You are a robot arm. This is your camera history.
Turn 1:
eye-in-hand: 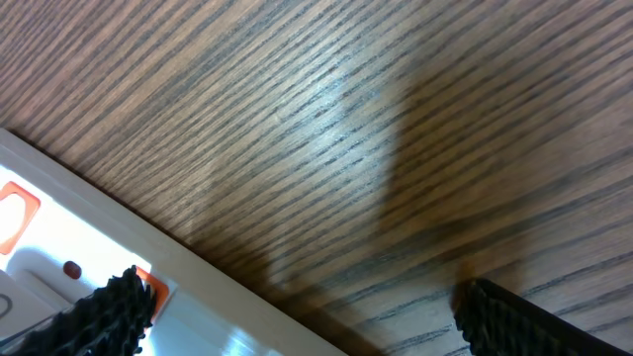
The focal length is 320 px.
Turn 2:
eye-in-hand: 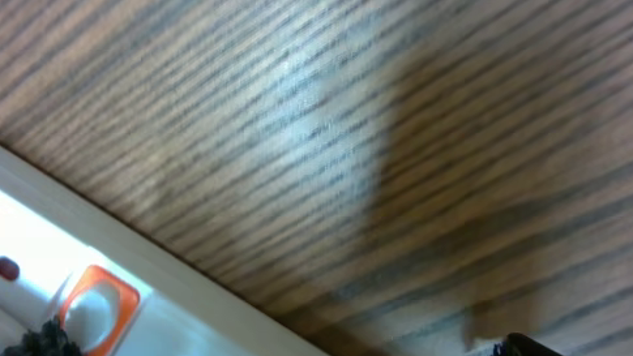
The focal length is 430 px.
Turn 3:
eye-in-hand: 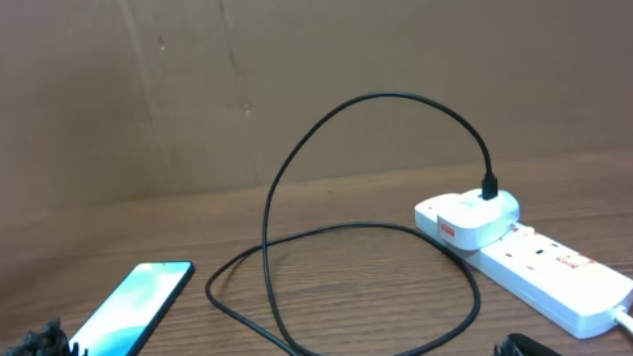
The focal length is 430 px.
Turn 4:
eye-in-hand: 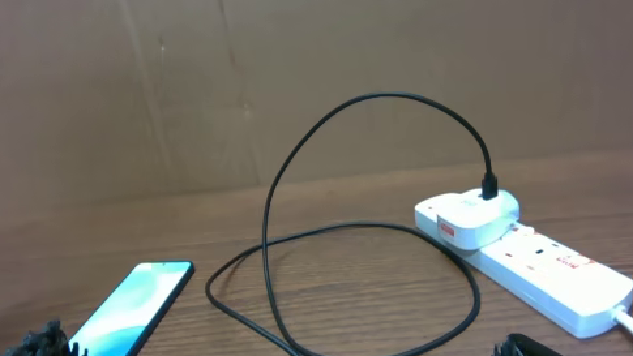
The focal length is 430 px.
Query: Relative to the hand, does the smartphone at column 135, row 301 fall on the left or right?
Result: left
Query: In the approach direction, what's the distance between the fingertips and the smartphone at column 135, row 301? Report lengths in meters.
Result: about 0.267 m
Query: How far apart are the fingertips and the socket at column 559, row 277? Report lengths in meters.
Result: about 0.305 m
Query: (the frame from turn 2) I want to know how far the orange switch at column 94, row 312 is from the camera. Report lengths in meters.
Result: about 0.099 m
